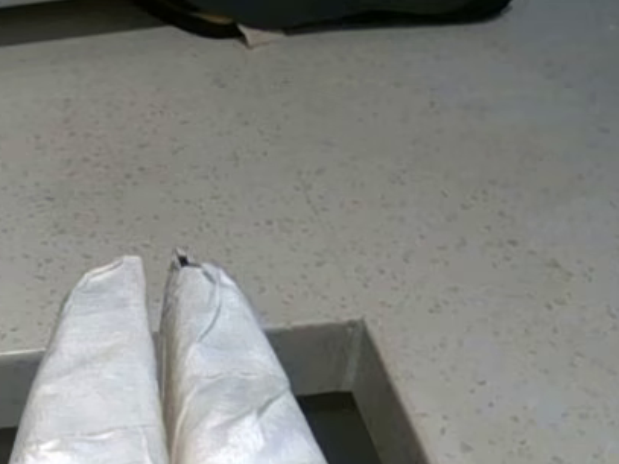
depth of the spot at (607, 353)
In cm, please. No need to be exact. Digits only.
37
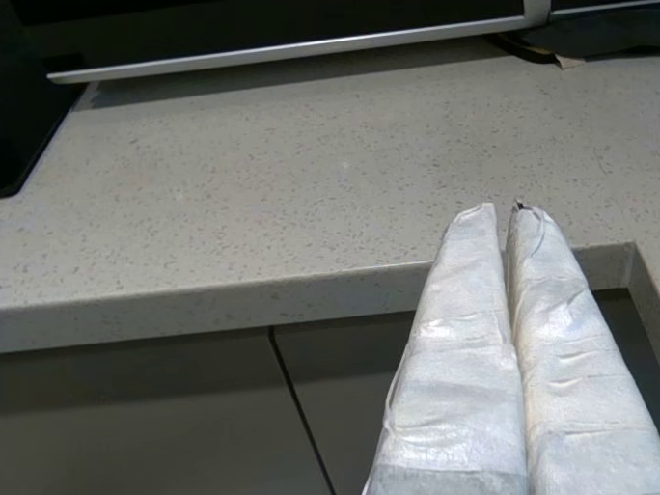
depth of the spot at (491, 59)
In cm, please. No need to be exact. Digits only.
50
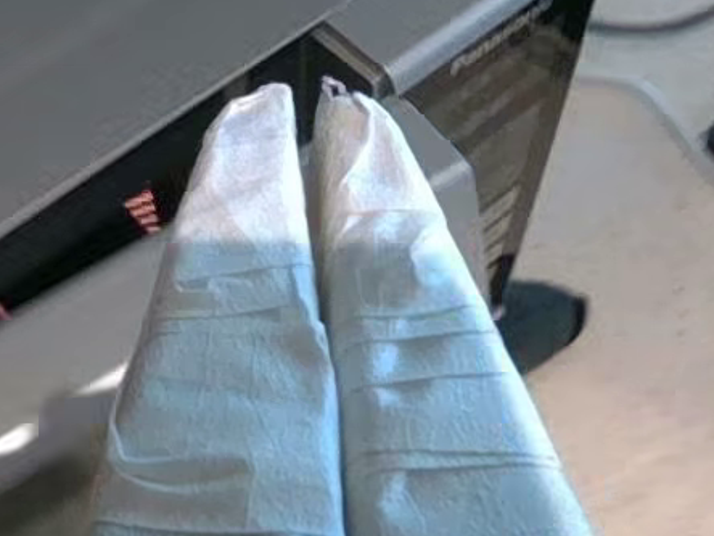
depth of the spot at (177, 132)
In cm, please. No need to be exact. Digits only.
28
